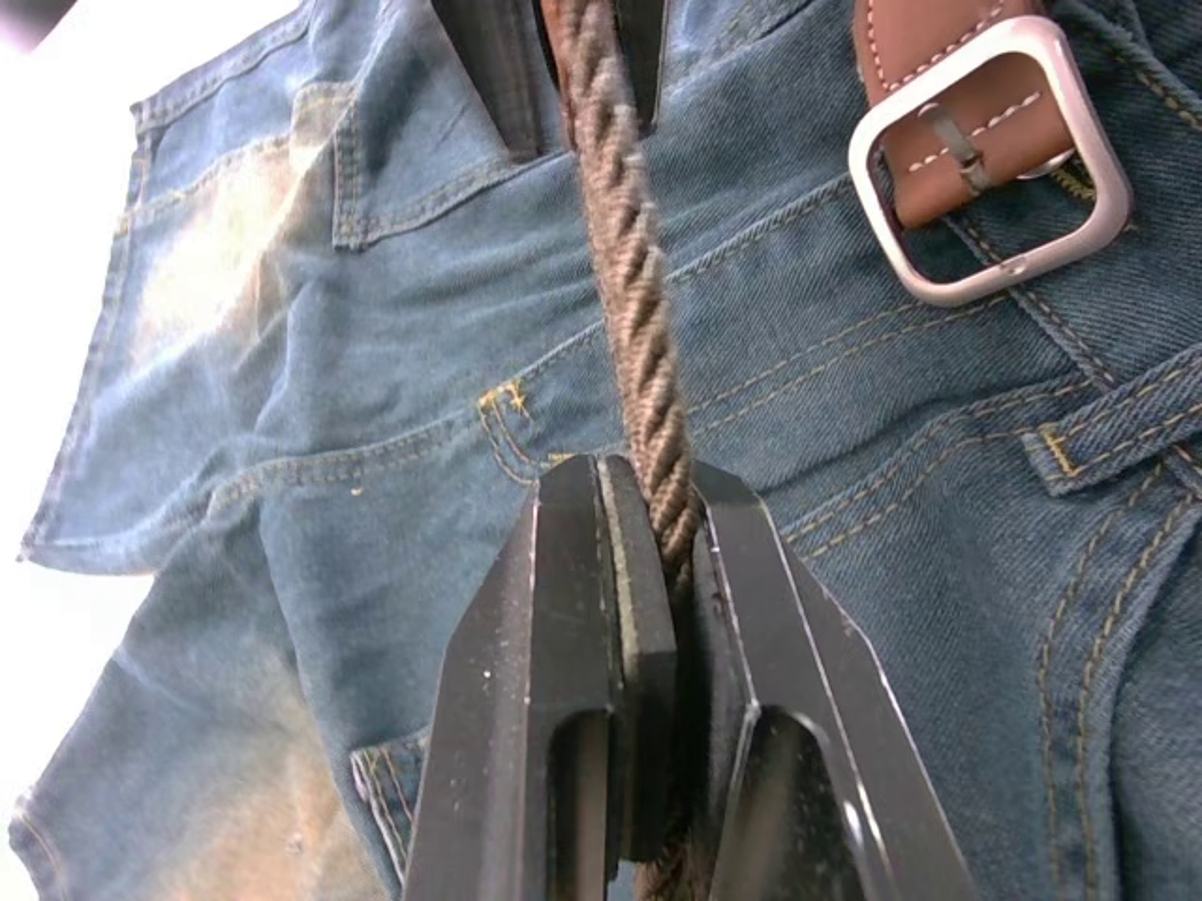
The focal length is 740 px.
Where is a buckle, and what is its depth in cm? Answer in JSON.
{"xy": [1033, 36], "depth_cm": 13.3}
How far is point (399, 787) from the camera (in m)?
0.199
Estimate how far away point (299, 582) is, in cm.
23.1
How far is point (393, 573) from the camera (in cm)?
22.6
